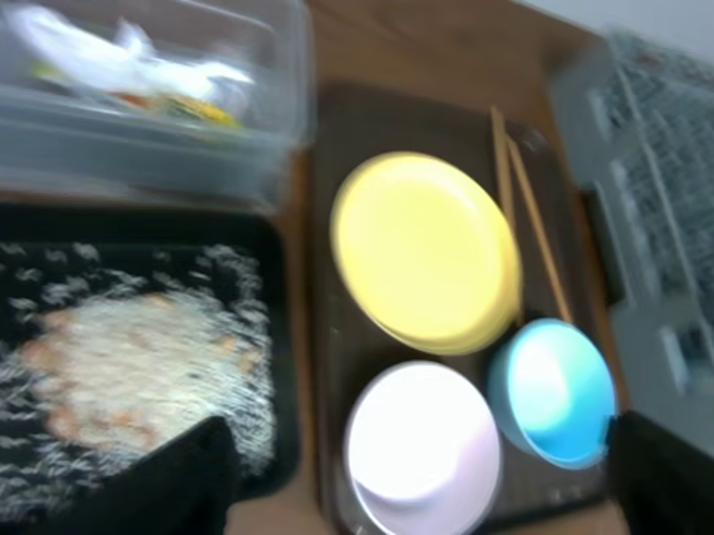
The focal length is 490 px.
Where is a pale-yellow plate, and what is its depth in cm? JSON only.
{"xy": [421, 237], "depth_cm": 44.7}
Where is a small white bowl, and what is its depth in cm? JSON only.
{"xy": [421, 443], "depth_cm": 37.1}
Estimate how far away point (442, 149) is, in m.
0.497
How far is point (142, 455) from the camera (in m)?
0.295
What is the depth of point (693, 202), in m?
0.637
